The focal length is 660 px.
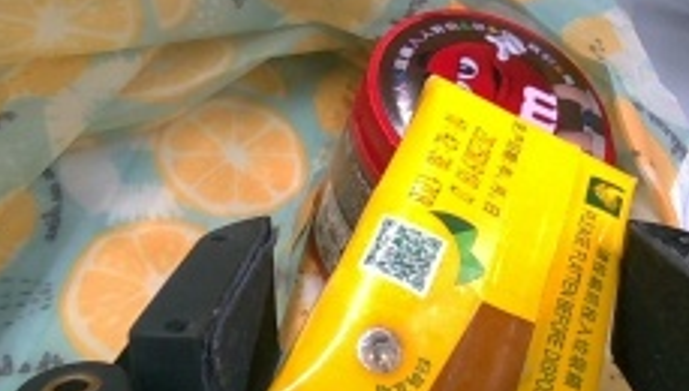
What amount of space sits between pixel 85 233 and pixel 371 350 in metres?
0.151

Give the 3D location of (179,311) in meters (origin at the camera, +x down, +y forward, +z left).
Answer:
(0.014, 0.076, 0.019)

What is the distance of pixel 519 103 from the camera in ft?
0.530

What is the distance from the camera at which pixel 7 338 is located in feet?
0.581

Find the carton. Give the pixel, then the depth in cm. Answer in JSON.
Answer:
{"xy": [452, 350], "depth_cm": 7.2}

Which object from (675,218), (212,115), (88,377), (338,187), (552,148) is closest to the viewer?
(88,377)

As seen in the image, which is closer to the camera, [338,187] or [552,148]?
[552,148]

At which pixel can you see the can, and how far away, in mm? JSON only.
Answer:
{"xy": [467, 64], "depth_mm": 165}

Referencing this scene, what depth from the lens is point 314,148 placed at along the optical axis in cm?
23.3

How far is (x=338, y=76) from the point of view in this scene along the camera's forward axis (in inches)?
9.85

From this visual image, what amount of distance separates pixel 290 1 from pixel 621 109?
0.107 meters

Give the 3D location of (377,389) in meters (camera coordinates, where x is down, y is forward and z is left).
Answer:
(0.021, 0.068, -0.004)

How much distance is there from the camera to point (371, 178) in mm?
160

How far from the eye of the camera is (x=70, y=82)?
0.187 meters

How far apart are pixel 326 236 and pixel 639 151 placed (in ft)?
0.290

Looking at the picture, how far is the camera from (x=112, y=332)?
7.15 inches

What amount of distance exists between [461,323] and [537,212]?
0.108 feet

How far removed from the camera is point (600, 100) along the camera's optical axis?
0.562 feet

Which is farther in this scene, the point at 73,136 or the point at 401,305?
the point at 73,136
